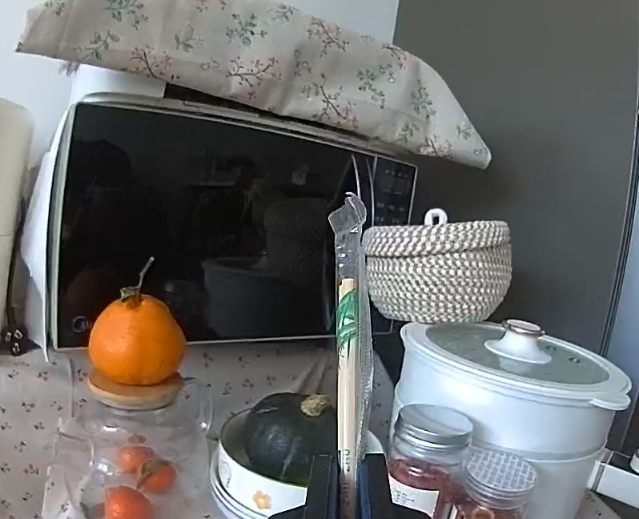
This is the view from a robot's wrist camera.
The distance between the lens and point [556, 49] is 27.2 inches.
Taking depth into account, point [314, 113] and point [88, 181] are 10.3 inches apart.
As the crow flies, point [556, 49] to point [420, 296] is 20.5 inches.
